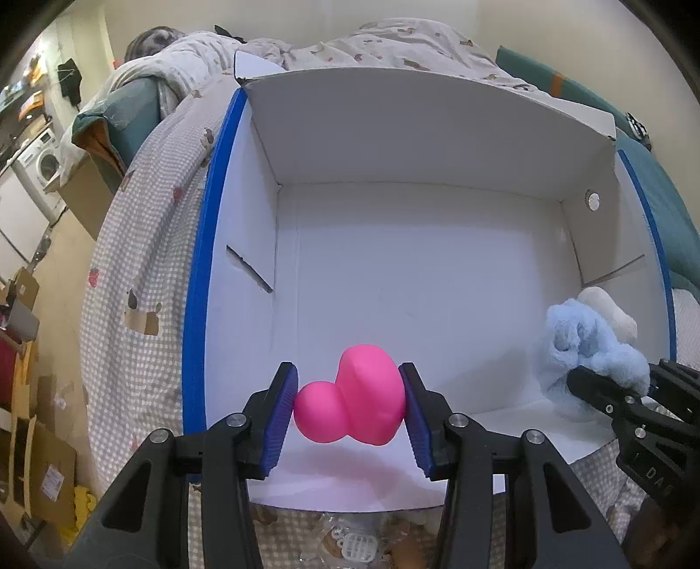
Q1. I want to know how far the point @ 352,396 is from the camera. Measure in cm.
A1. Approx. 10 cm.

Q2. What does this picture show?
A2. It shows two black grippers holding soft-coloured and bright objects at an open white box set on patterned bedding in a cluttered room.

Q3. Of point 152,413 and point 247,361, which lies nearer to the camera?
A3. Point 247,361.

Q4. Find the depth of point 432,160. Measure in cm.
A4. Approx. 21 cm.

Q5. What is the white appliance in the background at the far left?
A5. It's a front-loading washing machine.

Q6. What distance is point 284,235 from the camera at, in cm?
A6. Approx. 23 cm.

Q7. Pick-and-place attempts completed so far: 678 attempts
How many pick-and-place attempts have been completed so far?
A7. So far, 678 attempts have been completed.

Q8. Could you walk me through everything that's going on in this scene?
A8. A gripper with two dark jaws holds a bright pink, rounded object in front of an open white box with blue edges. Another black gripper on the right is holding something soft and light blue. The box rests on checked, patterned bedding, and a washing machine and cardboard boxes can be seen off to the left.

